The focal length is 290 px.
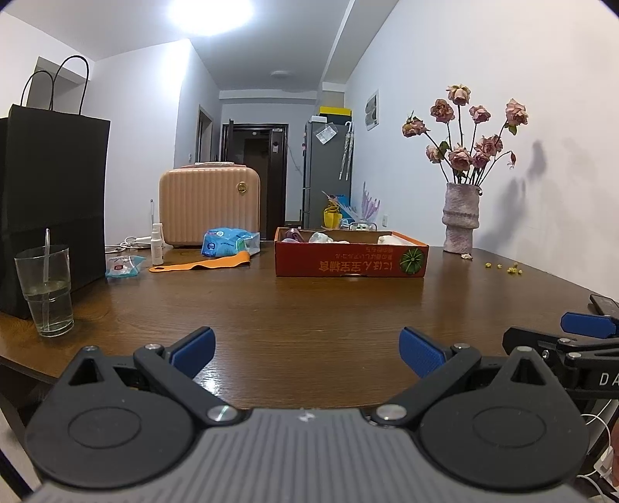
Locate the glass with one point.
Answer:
[45,288]

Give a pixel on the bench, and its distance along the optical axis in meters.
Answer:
(309, 309), 0.421 meters

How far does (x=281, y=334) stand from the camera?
0.340 metres

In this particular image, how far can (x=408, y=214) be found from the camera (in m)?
1.815

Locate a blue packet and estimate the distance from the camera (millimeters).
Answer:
(228, 242), 707 millimeters

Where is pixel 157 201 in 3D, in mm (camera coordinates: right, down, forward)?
(-1590, -603, 2724)

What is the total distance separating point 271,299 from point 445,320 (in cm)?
27.0

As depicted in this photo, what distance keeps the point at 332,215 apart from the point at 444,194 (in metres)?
1.748

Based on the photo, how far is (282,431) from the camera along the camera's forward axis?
0.053 metres

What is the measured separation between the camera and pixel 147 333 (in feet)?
1.016

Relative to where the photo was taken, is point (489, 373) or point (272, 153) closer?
point (489, 373)

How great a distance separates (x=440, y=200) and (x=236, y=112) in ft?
14.000

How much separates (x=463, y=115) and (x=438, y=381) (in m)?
1.427

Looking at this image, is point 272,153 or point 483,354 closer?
point 483,354

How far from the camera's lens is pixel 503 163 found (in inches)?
34.27

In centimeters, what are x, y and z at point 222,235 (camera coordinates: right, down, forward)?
(-21.9, -5.9, 71.5)

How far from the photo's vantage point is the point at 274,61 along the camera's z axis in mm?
3206

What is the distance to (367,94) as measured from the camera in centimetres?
255.2

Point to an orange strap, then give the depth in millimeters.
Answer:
(201, 264), 611 millimeters

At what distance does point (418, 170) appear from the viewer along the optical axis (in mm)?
1642

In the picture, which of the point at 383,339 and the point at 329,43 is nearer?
the point at 383,339
